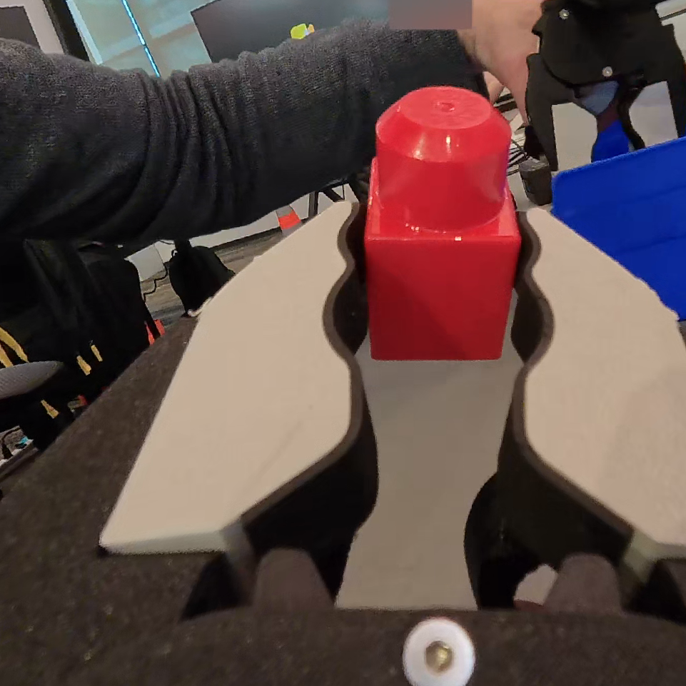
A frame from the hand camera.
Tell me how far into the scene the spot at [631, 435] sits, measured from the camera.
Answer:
I'd estimate 0.071 m.
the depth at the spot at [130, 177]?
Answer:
It's 0.421 m away.
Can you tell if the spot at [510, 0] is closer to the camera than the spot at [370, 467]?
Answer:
no
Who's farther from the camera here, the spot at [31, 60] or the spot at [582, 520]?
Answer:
My answer is the spot at [31, 60].
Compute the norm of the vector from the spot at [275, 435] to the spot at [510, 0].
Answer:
Roughly 0.379 m.
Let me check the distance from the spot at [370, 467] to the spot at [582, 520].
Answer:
roughly 0.028 m
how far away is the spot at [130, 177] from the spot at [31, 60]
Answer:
About 0.092 m.
